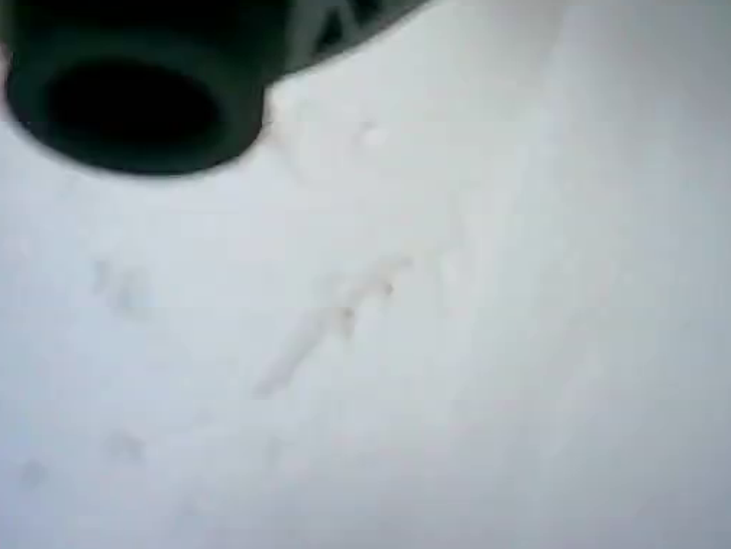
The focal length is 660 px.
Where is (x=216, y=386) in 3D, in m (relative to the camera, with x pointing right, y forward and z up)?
(-0.052, 0.236, -0.039)

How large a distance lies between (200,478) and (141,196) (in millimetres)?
103

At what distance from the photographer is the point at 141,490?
0.799 feet

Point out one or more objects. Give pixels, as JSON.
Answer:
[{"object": "black sleeve", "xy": [133, 103]}]

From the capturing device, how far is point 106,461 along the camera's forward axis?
0.788ft

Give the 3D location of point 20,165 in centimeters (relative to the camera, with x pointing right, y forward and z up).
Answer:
(-11.0, 21.5, 3.5)

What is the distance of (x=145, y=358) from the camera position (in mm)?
232

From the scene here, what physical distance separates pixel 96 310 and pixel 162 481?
0.067 metres

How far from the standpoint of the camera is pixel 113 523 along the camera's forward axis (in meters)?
0.246

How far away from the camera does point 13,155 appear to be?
21.4 cm

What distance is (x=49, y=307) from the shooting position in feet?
0.741

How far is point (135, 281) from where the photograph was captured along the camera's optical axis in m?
0.225

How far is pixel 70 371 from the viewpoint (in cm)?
23.1

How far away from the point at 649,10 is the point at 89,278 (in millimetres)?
208
